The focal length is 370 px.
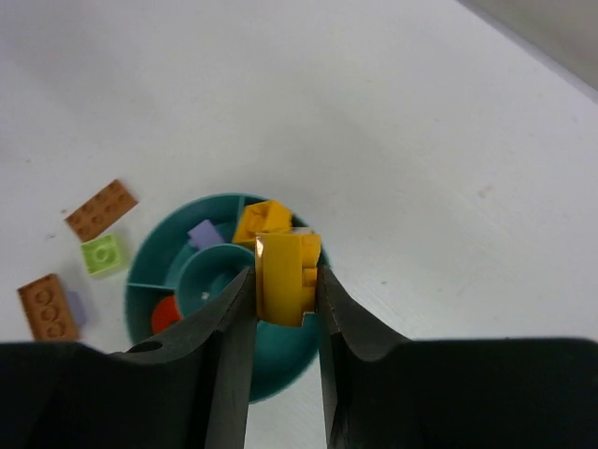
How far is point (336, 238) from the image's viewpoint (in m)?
0.369

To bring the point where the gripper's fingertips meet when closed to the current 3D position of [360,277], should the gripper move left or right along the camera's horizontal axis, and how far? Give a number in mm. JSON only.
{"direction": "right", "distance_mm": 63}

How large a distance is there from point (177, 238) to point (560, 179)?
39.4cm

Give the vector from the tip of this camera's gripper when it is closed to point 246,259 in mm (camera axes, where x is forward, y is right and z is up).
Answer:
(100, -32, -3)

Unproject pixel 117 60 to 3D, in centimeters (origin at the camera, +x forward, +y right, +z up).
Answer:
(41.0, -20.6, 18.7)

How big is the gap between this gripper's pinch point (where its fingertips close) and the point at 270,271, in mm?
19

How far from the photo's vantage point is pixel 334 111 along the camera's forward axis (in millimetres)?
403

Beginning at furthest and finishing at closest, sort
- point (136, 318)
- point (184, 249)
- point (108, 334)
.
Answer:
point (108, 334) > point (184, 249) > point (136, 318)

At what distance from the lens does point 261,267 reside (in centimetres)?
13.2

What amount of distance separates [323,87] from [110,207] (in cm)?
25.6

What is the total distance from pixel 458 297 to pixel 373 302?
8.4 centimetres

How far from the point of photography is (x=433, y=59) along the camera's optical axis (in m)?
0.423

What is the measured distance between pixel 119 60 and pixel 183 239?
9.70 inches

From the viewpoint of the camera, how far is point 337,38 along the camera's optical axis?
426 mm

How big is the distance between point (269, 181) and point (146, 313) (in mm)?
175

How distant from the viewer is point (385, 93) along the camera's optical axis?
41.0 cm

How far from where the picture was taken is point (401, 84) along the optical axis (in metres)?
0.414

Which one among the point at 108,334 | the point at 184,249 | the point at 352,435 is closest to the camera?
the point at 352,435

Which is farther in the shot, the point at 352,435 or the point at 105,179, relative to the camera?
the point at 105,179

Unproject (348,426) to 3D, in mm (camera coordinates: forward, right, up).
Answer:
(66, 8, -36)

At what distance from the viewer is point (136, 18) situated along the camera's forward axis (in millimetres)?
424

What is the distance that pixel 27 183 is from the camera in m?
0.373

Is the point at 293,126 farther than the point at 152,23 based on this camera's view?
No

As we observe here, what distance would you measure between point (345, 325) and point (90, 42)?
0.473 metres

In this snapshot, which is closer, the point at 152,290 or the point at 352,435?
the point at 352,435

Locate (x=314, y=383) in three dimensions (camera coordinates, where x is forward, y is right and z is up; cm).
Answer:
(33.6, 1.2, -14.2)

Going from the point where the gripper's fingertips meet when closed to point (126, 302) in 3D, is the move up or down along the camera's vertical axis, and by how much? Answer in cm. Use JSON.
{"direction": "down", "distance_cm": 3.5}
